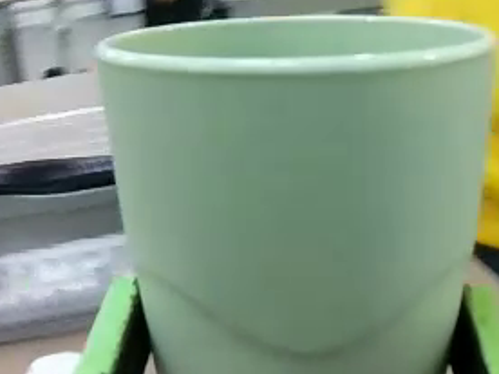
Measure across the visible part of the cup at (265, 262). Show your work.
Physical size ≈ 6.1 cm
Opposite edges: (132, 262), (467, 262)
Apparent size = 467 − 132 = 335 px
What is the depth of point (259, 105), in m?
0.09
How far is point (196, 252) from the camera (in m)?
0.10
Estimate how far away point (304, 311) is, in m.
0.10
